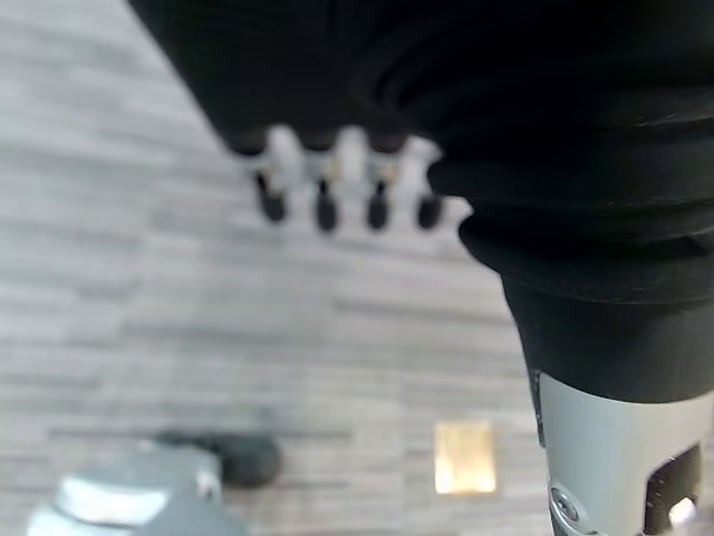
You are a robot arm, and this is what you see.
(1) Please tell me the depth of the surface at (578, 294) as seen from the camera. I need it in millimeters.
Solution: I'd estimate 72 millimeters.
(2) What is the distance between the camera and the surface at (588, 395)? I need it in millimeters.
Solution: It's 92 millimeters away.
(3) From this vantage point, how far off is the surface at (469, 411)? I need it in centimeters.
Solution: Maybe 63 centimeters.
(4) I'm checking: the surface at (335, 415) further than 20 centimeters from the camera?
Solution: yes
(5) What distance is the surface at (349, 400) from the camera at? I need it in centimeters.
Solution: The camera is 58 centimeters from the surface at (349, 400).
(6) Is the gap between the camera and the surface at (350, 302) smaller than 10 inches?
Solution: no
